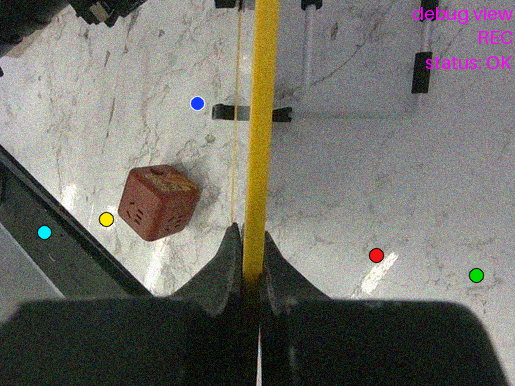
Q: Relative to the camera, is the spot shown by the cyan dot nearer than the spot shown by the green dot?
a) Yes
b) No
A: b
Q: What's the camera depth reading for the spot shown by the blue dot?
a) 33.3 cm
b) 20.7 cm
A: a
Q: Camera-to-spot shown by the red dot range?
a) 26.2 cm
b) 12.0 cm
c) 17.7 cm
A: a
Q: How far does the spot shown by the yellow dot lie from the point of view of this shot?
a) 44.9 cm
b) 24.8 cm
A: a
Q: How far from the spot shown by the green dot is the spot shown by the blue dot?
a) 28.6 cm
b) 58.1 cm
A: a
